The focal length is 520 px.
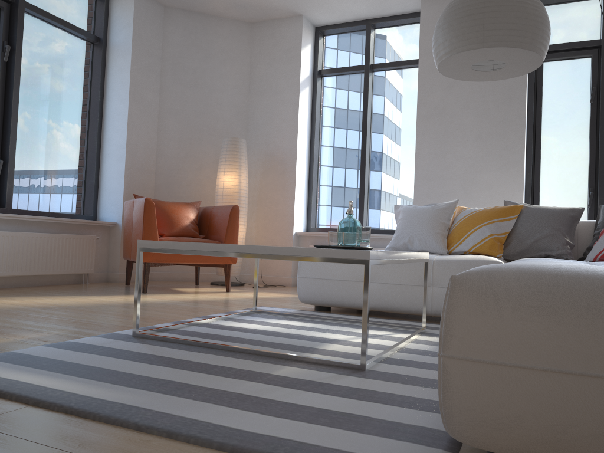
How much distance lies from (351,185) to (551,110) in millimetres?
2153

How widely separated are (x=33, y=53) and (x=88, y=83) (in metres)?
0.66

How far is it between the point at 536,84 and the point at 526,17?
9.60ft

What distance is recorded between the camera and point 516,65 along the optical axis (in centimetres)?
280

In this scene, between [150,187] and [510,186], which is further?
[150,187]

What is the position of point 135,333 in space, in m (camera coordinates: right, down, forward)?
(-0.74, 0.48, 2.33)

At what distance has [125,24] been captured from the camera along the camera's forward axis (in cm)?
533

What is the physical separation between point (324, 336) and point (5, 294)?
2.59m

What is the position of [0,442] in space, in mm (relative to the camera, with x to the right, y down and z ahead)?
(-651, 467, 1130)

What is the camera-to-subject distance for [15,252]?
166 inches

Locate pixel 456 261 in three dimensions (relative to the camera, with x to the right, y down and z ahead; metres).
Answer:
(0.95, 0.22, 3.21)

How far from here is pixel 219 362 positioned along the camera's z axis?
1917 mm

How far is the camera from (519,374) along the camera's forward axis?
3.39ft

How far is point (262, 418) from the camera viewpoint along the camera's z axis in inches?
52.1

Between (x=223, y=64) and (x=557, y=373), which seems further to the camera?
(x=223, y=64)

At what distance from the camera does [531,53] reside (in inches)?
103

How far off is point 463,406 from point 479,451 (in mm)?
198

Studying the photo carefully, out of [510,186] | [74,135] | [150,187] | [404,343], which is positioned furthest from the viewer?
[150,187]

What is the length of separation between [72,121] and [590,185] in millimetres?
5039

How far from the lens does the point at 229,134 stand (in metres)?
5.94

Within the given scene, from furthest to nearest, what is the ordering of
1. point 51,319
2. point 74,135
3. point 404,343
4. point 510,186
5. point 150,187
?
point 150,187
point 74,135
point 510,186
point 51,319
point 404,343

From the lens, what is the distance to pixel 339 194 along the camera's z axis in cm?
600

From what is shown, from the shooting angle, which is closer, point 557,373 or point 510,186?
point 557,373
